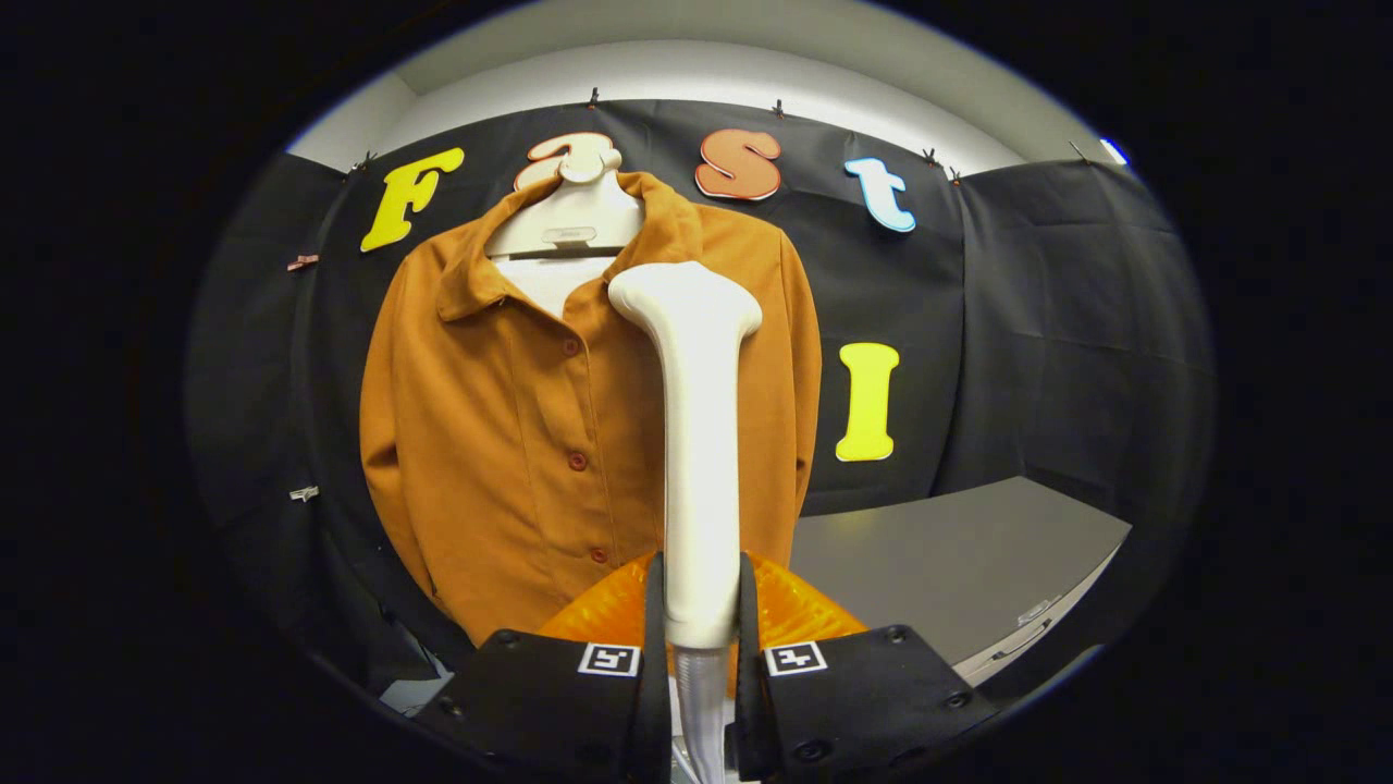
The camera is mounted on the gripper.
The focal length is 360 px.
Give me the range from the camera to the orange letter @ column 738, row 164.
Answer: 63.9 cm
